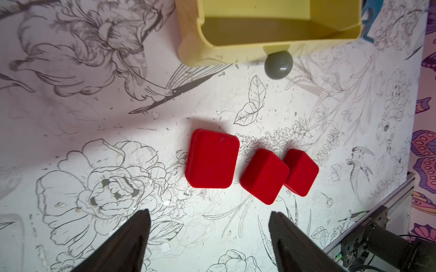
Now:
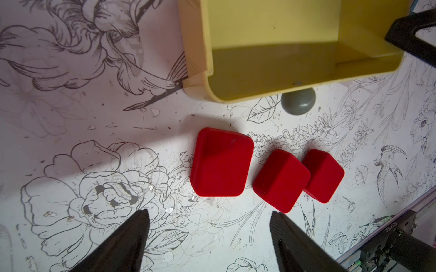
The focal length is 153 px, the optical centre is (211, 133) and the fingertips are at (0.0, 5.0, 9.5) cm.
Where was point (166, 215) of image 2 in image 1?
[164, 208]
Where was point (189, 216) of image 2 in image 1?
[184, 208]
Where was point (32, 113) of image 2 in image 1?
[51, 115]
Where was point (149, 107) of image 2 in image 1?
[151, 111]
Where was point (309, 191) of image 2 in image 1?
[289, 185]
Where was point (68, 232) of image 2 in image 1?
[76, 222]
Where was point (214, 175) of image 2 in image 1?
[206, 169]
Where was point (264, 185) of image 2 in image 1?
[249, 180]
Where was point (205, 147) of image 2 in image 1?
[198, 146]
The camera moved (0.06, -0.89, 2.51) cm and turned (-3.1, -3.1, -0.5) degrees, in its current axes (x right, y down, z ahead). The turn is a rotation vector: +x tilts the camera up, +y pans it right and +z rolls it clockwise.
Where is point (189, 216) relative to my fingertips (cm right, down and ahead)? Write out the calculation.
Same point in image 1: (184, 208)
Lens distortion: small
With the camera's turn undone = (184, 208) rotated by (3.1, 3.1, 0.5) degrees = (192, 197)
Parallax in y = 197 - 216 = -19 px
Pixels from centre = 197 - 133 = 64 px
Depth = (focal length * move down - pixels from centre * move ahead) / parallax = (153 * (-0.89) - 64 * 2.51) / (-19) = (-136.17 - 160.64) / (-19) = -296.81 / (-19) = 15.6 cm
Right of the camera ≈ -2.2 cm
Down from the camera ≈ 7.9 cm
Offset = (right, down, depth) - fingertips = (-2.2, 7.9, 15.6) - (0.0, 5.0, 9.5) = (-2.2, 2.9, 6.1) cm
Between the fingers? no
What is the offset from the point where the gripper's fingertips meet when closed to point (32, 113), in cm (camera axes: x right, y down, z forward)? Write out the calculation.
Same point in image 1: (51, 115)
Lens distortion: small
With the camera's turn undone = (51, 115) rotated by (3.1, 3.1, 0.5) degrees = (66, 106)
Parallax in x = 66 - 32 = 34 px
Pixels from centre = 66 - 211 = -145 px
Depth = (focal length * move right - pixels from centre * move ahead) / parallax = (153 * 0.06 - (-145) * 2.51) / 34 = (9.18 - (-363.95)) / 34 = 373.13 / 34 = 11.0 cm
Right of the camera = (x - centre x) * depth / focal length = (32 - 211) * 11.0 / 153 = -12.9 cm
Down from the camera = (y - centre y) * depth / focal length = (113 - 133) * 11.0 / 153 = -1.4 cm
Offset = (right, down, depth) - fingertips = (-12.9, -1.4, 11.0) - (0.0, 5.0, 9.5) = (-12.9, -6.4, 1.5) cm
Between the fingers? no
